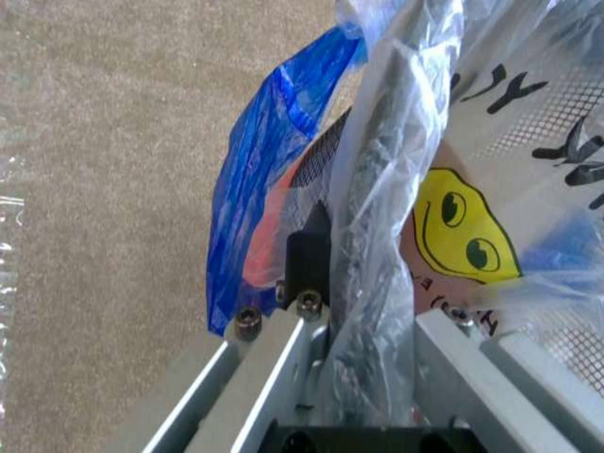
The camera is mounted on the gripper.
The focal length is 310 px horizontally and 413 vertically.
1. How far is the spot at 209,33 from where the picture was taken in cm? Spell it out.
Forty-six centimetres.
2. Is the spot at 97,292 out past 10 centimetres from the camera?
Yes.
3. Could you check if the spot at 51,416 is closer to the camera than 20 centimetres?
No.
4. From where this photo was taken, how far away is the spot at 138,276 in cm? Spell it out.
Thirty-four centimetres.
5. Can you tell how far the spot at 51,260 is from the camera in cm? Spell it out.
Thirty-one centimetres.
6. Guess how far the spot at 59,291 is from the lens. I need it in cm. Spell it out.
Thirty-one centimetres.
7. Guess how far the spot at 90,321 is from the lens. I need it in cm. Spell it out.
Thirty-two centimetres.
